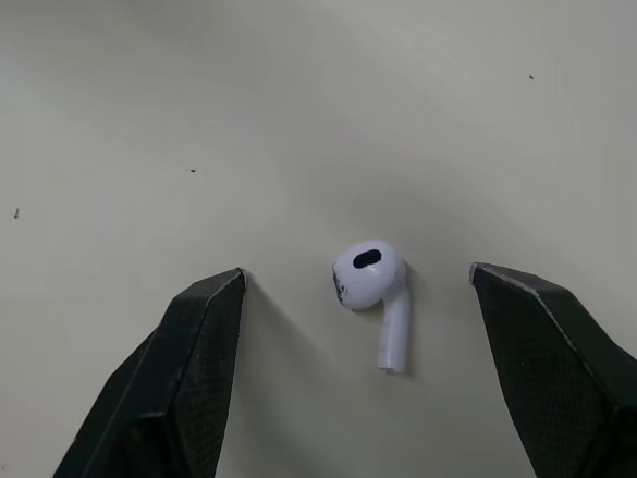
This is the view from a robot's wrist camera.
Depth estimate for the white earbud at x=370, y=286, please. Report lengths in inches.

3.8 in

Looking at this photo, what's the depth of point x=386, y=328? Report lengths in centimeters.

10.0 cm

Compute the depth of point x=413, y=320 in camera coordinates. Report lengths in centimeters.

10.3 cm

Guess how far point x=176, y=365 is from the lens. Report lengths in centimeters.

6.3 cm

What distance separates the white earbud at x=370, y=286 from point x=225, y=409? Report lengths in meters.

0.040 m

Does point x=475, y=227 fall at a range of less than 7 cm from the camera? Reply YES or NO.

NO

